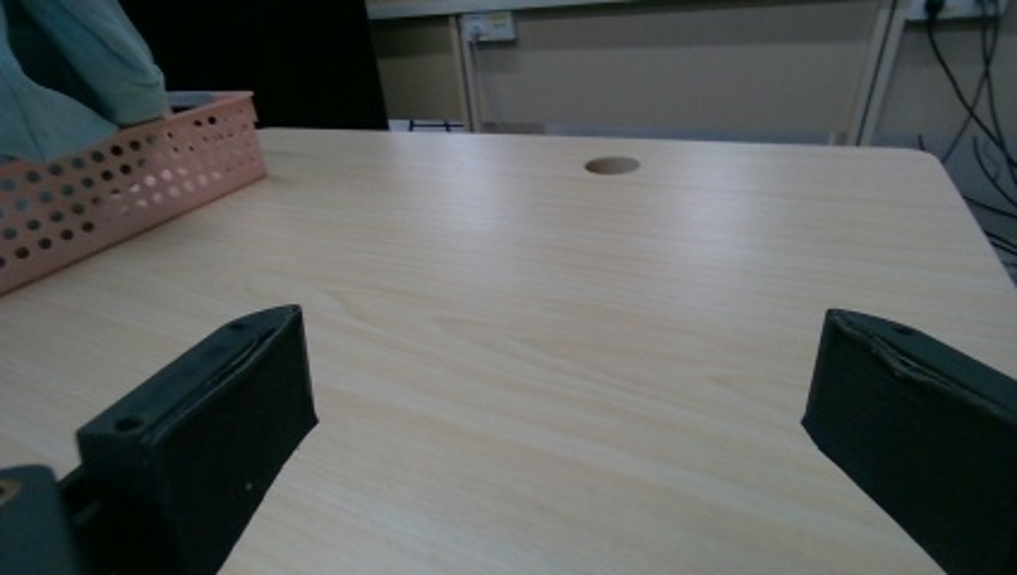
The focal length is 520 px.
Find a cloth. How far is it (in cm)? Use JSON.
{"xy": [82, 85], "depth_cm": 44.0}
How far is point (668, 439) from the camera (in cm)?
21.7
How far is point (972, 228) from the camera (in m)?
0.342
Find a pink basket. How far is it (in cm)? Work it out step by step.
Location: (80, 202)
Edge pixels: (104, 143), (141, 231)
Apparent span = √((141 - 104)² + (231 - 143)²) = 95 px
Physical span ≈ 7.8 cm
Distance = focal length · physical span / apparent span = 520 · 7.8 / 95 = 42.7 cm
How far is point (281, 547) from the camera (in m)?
0.190
